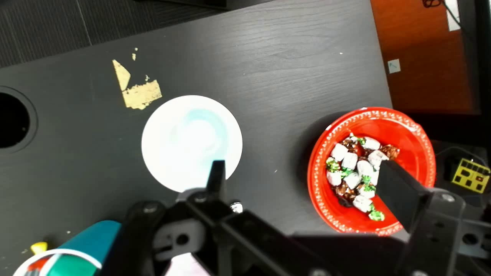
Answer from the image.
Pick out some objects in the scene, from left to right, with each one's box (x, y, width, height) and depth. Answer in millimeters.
1. teal cup: [13, 220, 108, 56], 306 mm
2. white plate: [142, 95, 100, 97], 275 mm
3. red bowl: [307, 107, 129, 129], 380 mm
4. white candy piece: [326, 171, 15, 15], 394 mm
5. white candy piece: [330, 143, 18, 19], 394 mm
6. white candy piece: [341, 152, 17, 18], 396 mm
7. white candy piece: [344, 172, 17, 17], 401 mm
8. white candy piece: [353, 195, 19, 18], 389 mm
9. white candy piece: [356, 160, 18, 17], 390 mm
10. white candy piece: [357, 184, 18, 15], 397 mm
11. white candy piece: [362, 137, 19, 13], 395 mm
12. yellow circuit board: [452, 158, 38, 36], 1285 mm

